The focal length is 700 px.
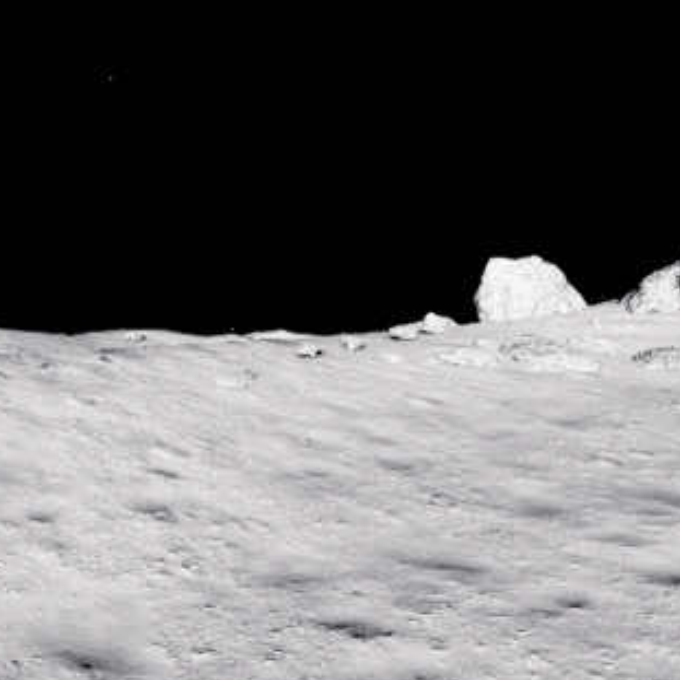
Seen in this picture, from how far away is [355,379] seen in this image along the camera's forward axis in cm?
1546

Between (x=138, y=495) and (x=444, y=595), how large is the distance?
4051mm

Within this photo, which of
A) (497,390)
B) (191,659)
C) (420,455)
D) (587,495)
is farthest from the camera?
(497,390)

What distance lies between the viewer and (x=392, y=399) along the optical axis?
14333mm

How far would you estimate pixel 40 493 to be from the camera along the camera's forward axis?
8.26 meters

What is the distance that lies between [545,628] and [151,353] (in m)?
12.1

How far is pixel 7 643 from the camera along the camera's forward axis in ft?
17.7

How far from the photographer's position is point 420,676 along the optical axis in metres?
5.49

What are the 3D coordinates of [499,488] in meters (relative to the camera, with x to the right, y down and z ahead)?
(2.28, 2.24, 10.57)

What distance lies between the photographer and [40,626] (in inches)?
226

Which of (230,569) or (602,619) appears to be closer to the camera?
(602,619)

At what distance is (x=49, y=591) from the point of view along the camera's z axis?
6.31 m

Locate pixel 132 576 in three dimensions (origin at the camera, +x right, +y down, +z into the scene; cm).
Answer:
(-218, 248, 683)

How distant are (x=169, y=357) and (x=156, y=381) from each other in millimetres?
2171

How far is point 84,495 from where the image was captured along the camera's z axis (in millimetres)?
8397

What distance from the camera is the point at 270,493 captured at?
934 centimetres

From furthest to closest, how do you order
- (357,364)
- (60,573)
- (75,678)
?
(357,364)
(60,573)
(75,678)

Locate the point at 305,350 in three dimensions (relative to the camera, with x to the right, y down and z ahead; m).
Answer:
(-0.89, 0.34, 16.54)

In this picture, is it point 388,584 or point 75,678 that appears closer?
point 75,678

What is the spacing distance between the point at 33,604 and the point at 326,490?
4.59 metres

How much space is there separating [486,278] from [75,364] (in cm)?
1657

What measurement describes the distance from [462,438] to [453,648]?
21.9ft

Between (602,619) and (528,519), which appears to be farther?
(528,519)
